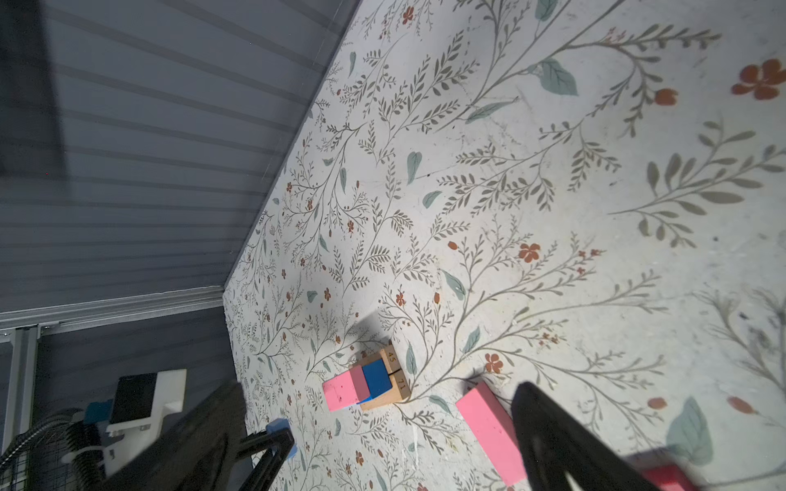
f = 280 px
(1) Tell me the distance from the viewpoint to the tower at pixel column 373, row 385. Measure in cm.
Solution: 27.7
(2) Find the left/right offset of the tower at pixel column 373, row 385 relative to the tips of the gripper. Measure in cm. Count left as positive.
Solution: +0.3
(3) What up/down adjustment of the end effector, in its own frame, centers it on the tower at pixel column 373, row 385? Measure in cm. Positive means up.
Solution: -16.0
